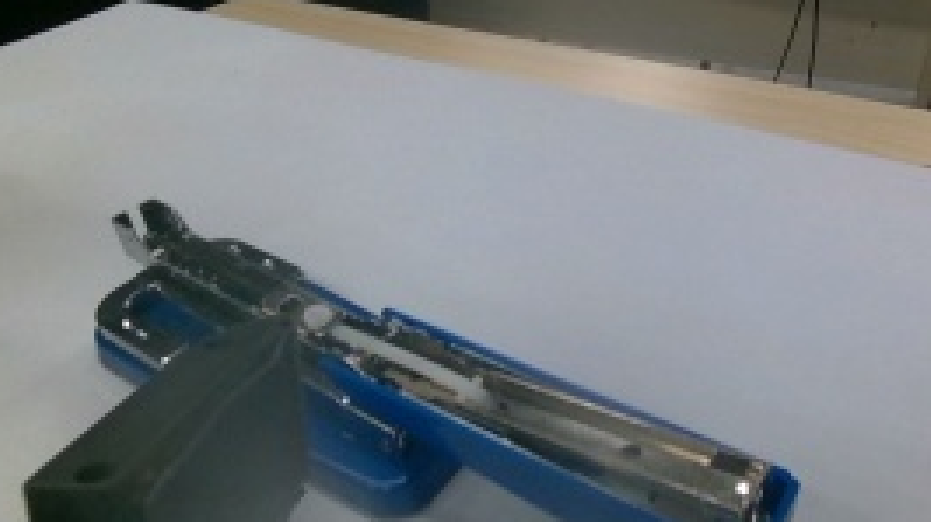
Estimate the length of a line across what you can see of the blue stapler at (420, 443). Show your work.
Actual size ≈ 4.7 cm
Edges: (389, 517), (464, 340)
Size in the image = √((464 − 389)² + (517 − 340)²) = 192 px
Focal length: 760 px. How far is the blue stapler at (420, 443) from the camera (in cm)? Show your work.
Depth = focal length × actual size ÷ size in the image = 760 × 4.7 ÷ 192 = 18.6 cm
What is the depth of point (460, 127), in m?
0.356
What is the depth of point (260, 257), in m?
0.250
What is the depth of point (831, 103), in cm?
40.4
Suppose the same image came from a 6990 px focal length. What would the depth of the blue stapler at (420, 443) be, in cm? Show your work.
Depth = focal length × actual size ÷ size in the image = 6990 × 4.7 ÷ 192 = 171.1 cm
